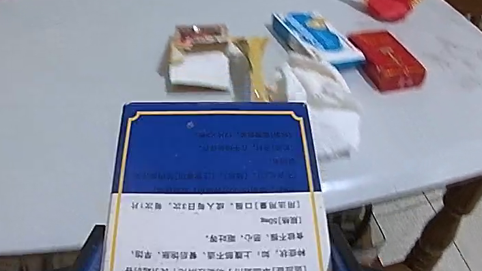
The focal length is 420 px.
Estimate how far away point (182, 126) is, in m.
0.125
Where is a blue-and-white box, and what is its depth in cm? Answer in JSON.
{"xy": [216, 235], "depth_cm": 10.5}
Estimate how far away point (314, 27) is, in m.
0.462
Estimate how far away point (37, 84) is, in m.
0.423
